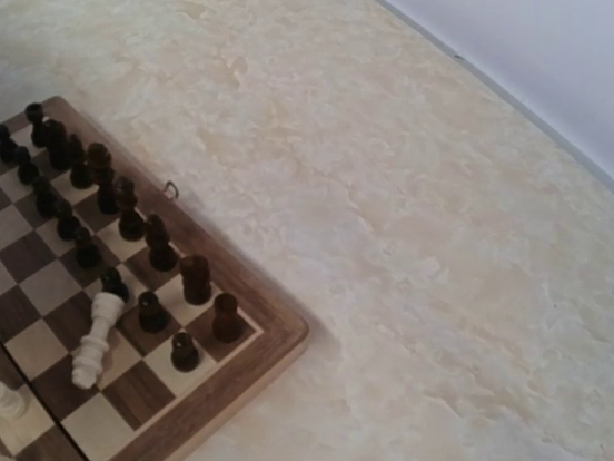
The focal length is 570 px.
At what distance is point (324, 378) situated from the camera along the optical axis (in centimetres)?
34.0

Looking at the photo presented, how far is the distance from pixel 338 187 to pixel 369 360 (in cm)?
14.3

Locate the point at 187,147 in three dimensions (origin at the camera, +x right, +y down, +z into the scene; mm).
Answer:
(-96, -66, 447)

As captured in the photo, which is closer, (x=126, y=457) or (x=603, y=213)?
(x=126, y=457)

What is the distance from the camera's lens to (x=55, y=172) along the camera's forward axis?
0.39m

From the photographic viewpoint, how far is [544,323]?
0.38 m

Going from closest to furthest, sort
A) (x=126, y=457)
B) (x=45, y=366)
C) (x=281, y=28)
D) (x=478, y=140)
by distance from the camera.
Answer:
(x=126, y=457) → (x=45, y=366) → (x=478, y=140) → (x=281, y=28)

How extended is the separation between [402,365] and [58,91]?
37.3cm

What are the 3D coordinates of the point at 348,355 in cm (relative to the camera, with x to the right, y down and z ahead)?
(2.6, 7.8, 35.1)

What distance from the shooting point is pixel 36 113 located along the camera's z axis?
1.240 feet

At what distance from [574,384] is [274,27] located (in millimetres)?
434

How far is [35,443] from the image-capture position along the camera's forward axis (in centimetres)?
27.1

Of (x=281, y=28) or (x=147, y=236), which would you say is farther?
(x=281, y=28)

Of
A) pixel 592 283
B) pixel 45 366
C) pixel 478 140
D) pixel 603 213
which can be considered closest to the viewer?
pixel 45 366

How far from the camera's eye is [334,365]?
0.35 meters

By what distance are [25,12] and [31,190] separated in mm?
294

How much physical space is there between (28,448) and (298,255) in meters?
0.21

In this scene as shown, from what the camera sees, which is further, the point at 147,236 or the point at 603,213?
the point at 603,213

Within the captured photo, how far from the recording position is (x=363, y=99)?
50.5 centimetres

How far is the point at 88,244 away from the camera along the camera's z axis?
32.9cm

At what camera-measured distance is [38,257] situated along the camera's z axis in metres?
0.34

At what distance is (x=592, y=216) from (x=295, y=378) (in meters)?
0.29

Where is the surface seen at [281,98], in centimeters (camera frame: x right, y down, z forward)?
(-2.2, -11.7, 49.5)
